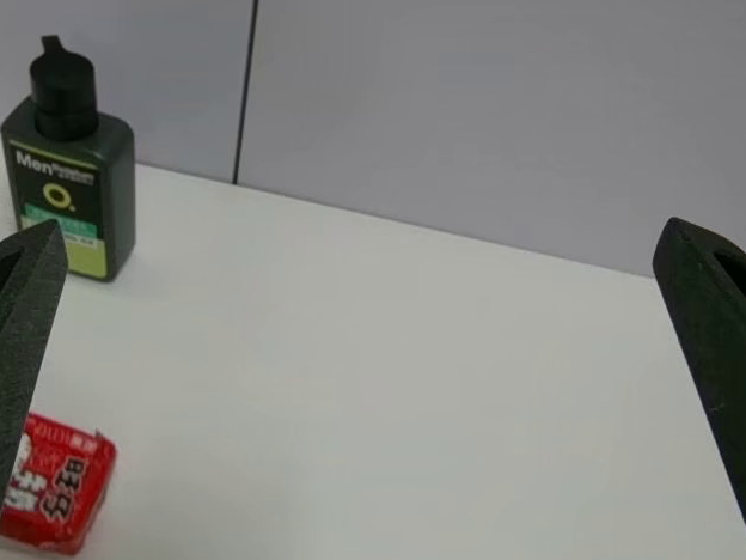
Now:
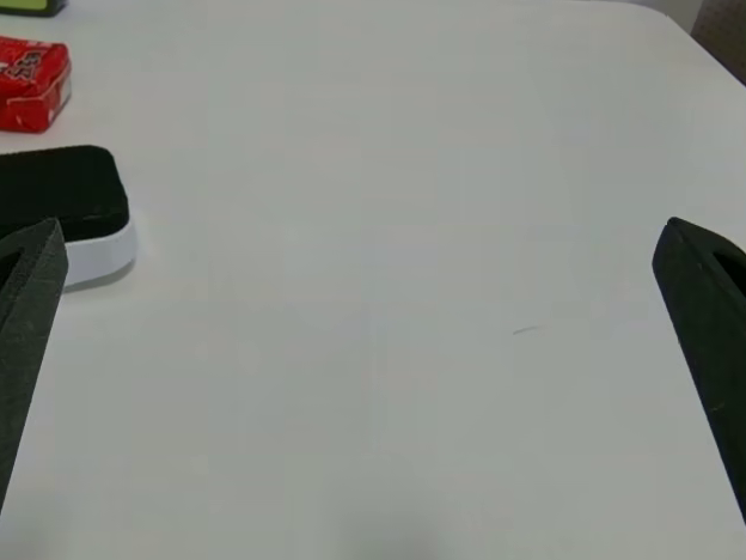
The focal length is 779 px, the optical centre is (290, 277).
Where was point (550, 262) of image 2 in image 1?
out of view
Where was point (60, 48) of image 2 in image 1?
[106, 450]
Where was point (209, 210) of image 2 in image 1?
out of view
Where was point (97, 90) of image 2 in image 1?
[145, 451]
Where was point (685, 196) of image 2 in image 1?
out of view
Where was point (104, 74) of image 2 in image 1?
[156, 415]
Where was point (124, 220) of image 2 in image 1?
out of view
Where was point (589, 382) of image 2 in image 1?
out of view
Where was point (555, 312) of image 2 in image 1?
out of view
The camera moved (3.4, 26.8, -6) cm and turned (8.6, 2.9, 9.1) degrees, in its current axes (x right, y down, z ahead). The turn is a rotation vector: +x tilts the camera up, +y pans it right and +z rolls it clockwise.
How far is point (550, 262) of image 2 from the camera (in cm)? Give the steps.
Same point in image 1: out of view, so can't triangulate
Depth by eye ≈ 33.1 cm
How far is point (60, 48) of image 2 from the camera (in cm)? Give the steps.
Same point in image 1: (106, 450)
Lens distortion: small
Without the rotation = (106, 450) rotated by (-8.6, -2.9, -9.1) degrees = (95, 613)
Disparity in y = 613 − 48 = 565 px
Pixels from centre = 613 − 277 = 336 px
Depth = (focal length × move down − pixels from centre × move ahead) / disparity = (779 × 26.8 − 336 × (-6)) / 565 = (20877.2 − (-2016)) / 565 = 22893.2 / 565 = 40.5 cm
